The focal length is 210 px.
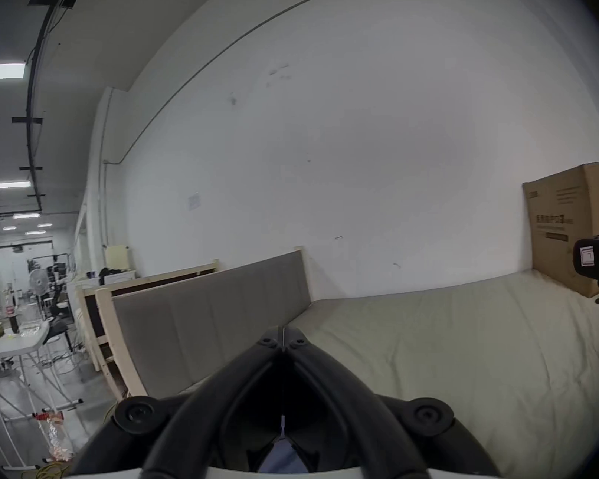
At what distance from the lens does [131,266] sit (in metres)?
2.990

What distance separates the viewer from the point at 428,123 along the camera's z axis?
0.998 m

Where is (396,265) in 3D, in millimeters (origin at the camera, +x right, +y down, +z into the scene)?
(583, 153, 1180)

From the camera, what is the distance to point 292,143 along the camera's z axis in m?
1.420

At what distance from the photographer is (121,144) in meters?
3.058

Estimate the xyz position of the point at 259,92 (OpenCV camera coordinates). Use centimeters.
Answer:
(-32.7, -126.4, 150.7)

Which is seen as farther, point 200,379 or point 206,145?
point 206,145

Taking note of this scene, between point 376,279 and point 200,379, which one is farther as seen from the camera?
point 376,279

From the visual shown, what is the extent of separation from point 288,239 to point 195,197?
1159 millimetres

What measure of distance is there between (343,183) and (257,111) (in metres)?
0.986

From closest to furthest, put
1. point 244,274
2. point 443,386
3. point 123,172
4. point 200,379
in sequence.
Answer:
point 443,386 → point 200,379 → point 244,274 → point 123,172

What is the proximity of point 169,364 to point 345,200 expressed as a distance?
48.40 inches

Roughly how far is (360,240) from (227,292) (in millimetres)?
850

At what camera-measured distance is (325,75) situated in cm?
124.3

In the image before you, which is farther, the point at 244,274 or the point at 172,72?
the point at 172,72

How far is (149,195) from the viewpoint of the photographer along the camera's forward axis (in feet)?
8.089

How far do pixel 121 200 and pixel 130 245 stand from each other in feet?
3.311

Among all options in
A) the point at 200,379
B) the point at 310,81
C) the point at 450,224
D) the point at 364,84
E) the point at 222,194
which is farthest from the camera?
the point at 222,194

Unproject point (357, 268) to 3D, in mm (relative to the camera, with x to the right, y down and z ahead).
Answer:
(367, 184, 1293)

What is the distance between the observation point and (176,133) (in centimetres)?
206.6

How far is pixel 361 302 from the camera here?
3.841ft

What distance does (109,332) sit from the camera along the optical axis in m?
0.365

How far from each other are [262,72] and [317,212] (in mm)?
1378
